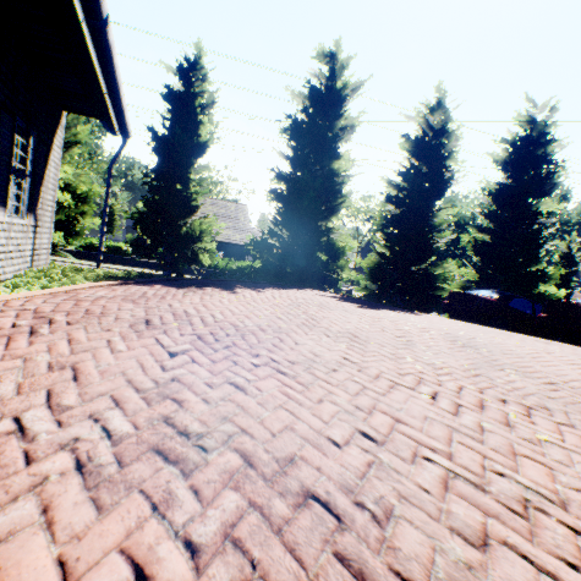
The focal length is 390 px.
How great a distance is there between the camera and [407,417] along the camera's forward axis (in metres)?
3.21

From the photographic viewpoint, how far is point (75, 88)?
21.8 ft

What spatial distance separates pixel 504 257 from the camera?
20.9m

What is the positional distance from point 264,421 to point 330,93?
52.7 feet

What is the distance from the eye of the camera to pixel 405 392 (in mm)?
3862

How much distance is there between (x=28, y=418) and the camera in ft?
6.81

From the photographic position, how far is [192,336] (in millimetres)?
4498

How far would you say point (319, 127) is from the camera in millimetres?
16090

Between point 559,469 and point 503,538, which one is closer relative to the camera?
point 503,538

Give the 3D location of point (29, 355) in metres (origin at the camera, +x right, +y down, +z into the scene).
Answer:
(-2.14, 0.53, 3.01)

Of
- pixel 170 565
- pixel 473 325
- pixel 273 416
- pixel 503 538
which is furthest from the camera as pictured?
pixel 473 325

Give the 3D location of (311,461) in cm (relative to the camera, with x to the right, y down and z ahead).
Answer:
(11, 97, 225)

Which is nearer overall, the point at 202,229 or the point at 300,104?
the point at 202,229

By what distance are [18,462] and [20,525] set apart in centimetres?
43

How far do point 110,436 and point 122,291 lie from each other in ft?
16.2

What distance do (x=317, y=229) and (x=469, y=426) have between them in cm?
1364

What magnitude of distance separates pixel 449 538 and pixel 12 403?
245 centimetres

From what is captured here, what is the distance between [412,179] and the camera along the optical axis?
59.7 feet

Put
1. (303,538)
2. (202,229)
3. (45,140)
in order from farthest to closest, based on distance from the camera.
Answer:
(202,229) → (45,140) → (303,538)

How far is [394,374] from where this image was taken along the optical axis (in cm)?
440

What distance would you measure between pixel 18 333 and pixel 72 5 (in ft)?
10.9

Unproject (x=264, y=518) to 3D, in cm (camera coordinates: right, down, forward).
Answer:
(-12, 99, 171)

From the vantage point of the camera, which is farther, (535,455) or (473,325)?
(473,325)
